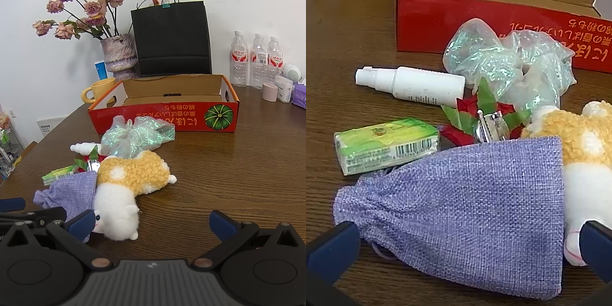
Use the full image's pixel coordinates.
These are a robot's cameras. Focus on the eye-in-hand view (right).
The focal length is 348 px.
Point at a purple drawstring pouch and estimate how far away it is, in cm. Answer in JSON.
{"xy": [469, 213], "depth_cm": 20.4}
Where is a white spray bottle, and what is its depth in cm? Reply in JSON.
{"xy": [413, 83], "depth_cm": 28.8}
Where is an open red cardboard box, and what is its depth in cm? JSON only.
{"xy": [431, 19], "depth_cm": 34.0}
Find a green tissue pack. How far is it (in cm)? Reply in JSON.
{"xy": [385, 145], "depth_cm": 21.4}
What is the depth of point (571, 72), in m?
0.356
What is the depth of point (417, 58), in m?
0.361
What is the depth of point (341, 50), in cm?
35.5
